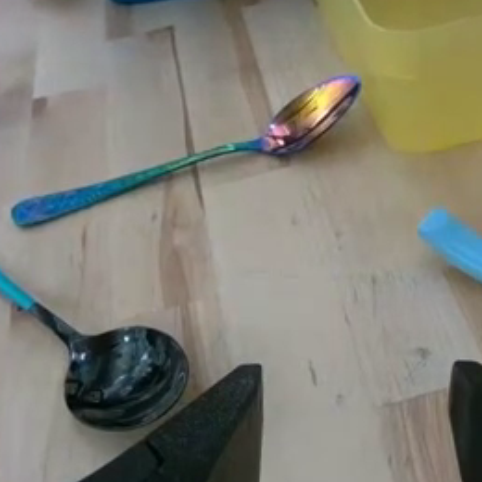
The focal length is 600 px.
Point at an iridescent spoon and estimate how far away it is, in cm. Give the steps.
Location: (312, 112)
Edges: (40, 224), (354, 100)
Size in the image = sqrt((354 - 40)^2 + (224 - 100)^2) = 338 px
Actual size ≈ 15.8 cm
Distance from the camera = focal length * actual size / size in the image = 600 * 15.8 / 338 = 28.0 cm
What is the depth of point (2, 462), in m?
0.209
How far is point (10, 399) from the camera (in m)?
0.225
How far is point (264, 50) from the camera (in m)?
0.346
